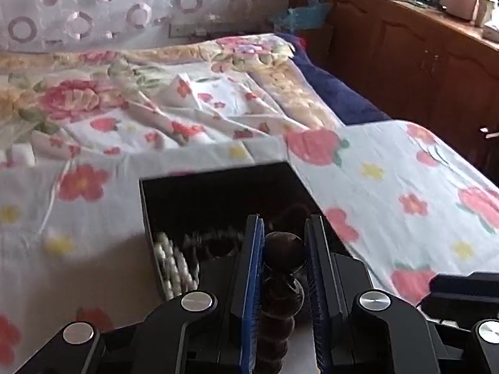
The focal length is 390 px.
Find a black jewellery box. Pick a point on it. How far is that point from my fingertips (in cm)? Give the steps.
Where the fingertips would meet: at (284, 231), depth ~ 13.1 cm
Black jewellery box: at (203, 212), depth ~ 31.2 cm
Forward = object depth - fingertip depth = 31.2 - 13.1 = 18.1 cm
Right of the fingertips ~ -6.8 cm
Down from the fingertips ~ 3.3 cm
Distance = sqrt(forward**2 + right**2 + down**2) = sqrt(18.1**2 + (-6.8)**2 + 3.3**2) = 19.6 cm
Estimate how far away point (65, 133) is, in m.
0.823
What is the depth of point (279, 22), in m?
1.983
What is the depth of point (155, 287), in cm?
26.2
